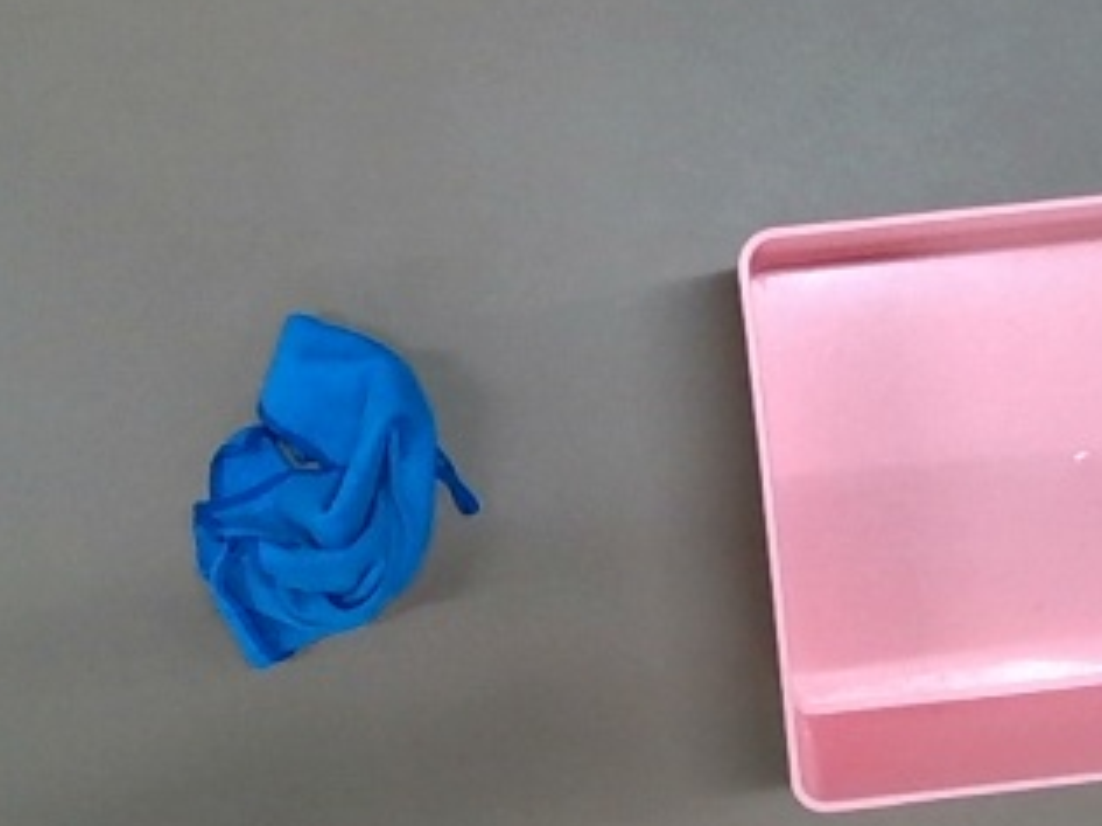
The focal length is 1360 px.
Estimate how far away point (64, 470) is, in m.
0.648
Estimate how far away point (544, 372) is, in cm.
63.9
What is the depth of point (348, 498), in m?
0.595
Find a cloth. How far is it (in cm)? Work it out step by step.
Position in the image: (313, 526)
Edges: (198, 535), (432, 417)
Apparent span = √((432 - 198)² + (535 - 417)²) = 262 px
Real span ≈ 12.0 cm
Distance from the camera = focal length · real span / apparent span = 1360 · 12.0 / 262 = 62.3 cm
